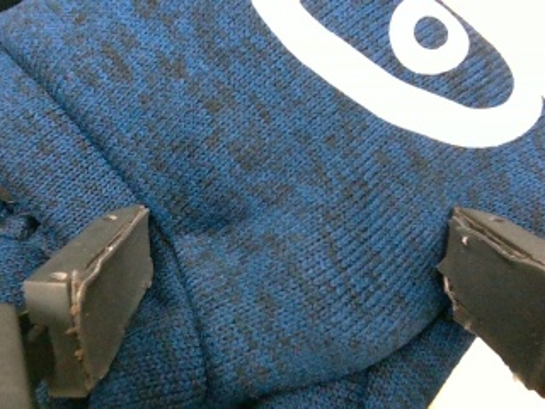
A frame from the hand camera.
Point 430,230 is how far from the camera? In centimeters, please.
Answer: approx. 9.7 cm
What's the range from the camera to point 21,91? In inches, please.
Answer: approx. 4.5 in
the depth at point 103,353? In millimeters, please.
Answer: approx. 70 mm
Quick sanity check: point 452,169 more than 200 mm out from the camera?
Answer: no
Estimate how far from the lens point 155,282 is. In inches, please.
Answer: approx. 3.7 in
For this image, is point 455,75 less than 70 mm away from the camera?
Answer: no
